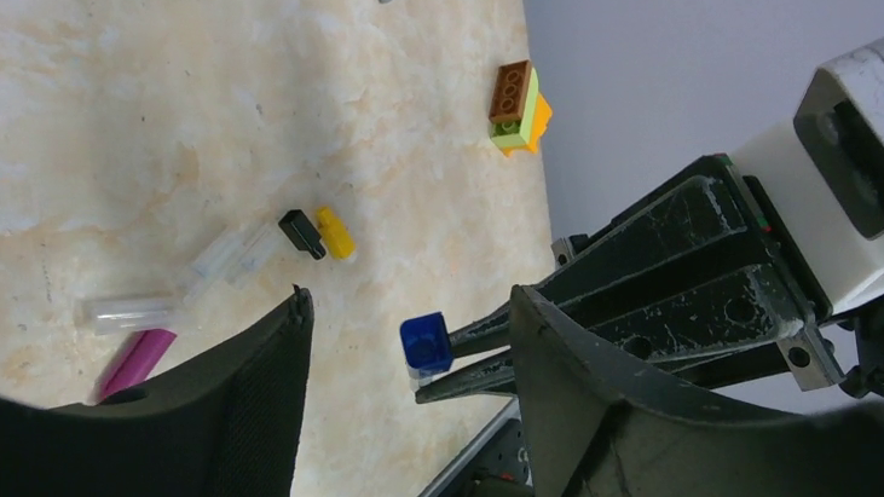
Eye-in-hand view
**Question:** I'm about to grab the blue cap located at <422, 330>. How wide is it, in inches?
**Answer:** about 0.5 inches

